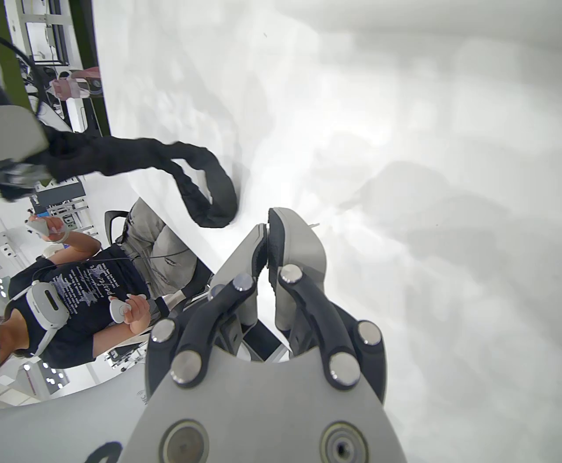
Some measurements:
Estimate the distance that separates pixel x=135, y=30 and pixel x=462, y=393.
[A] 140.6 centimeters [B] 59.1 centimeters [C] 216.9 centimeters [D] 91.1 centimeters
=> B
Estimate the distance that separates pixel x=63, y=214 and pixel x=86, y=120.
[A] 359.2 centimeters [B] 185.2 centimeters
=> A
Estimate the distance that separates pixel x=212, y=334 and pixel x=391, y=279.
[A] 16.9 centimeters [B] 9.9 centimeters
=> A
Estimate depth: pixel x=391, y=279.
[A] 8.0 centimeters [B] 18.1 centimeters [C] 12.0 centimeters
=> B
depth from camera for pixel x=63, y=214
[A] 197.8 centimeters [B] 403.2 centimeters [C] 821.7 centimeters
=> B
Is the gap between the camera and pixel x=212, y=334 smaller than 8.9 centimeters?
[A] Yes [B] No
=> A
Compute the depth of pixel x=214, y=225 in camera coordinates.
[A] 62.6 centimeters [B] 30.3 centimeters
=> B
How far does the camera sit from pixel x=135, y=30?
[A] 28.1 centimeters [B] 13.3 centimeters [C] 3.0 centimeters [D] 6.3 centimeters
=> A
